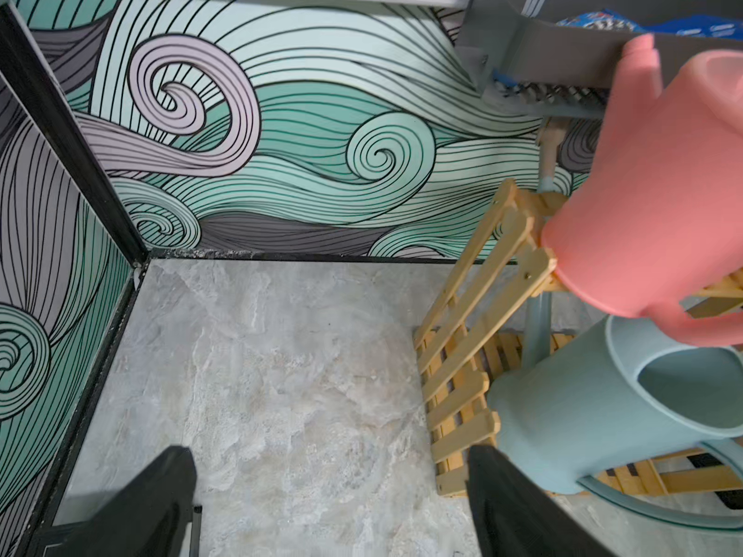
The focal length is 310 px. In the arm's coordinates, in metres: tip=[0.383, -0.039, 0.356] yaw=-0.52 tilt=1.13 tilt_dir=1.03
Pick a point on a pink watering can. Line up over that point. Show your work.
Pink watering can: pixel (670, 217)
Going straight down, the gripper lands at: (316, 520)
Offset right in the picture ≈ 0.188 m
Offset up in the picture ≈ 0.114 m
Picture right, in the arm's axes = (cos(yaw), sin(yaw)) = (cos(-0.52), sin(-0.52)) = (0.868, -0.497)
Picture up, in the arm's axes = (-sin(yaw), cos(yaw)) = (0.497, 0.868)
Move = offset right · picture right + offset up · picture up = 0.188 · (0.868, -0.497) + 0.114 · (0.497, 0.868) = (0.220, 0.006) m
New position = tip + move = (0.383, -0.039) + (0.220, 0.006) = (0.603, -0.033) m
Distance to move = √(0.220² + 0.006²) = 0.220 m
Lined up to begin with (within 0.02 m)? 0.220 ≥ 0.02, so no
